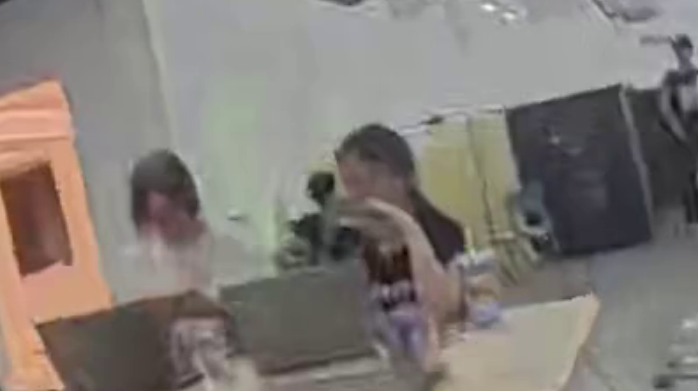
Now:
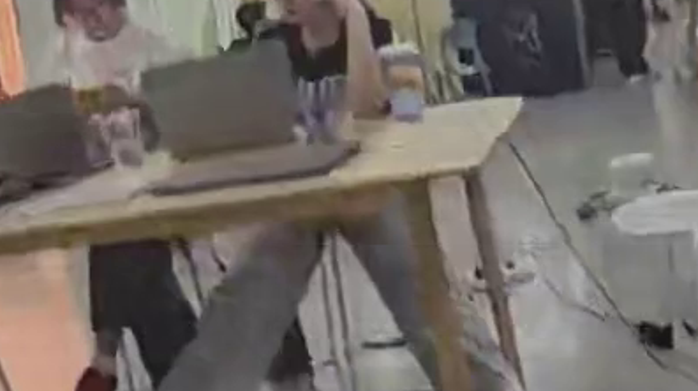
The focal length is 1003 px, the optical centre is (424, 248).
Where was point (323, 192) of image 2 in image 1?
out of view
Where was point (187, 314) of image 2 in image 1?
out of view
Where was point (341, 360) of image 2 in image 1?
out of view
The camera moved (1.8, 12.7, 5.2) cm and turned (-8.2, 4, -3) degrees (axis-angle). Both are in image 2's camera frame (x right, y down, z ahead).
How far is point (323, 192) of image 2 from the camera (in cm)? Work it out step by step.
In image 1: out of view, so can't triangulate
Estimated depth: about 149.1 cm
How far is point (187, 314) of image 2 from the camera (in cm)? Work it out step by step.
In image 1: out of view, so can't triangulate
Estimated depth: about 245.1 cm
